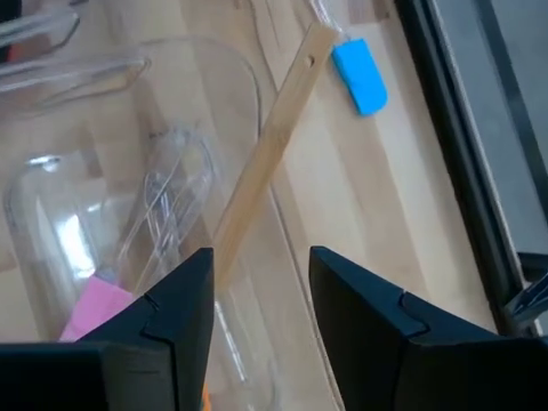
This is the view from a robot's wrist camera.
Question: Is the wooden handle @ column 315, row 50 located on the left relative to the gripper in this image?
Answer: no

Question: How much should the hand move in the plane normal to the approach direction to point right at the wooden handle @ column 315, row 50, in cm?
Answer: right: 2.8, up: 6.1

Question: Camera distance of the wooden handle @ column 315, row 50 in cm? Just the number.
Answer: 17.6

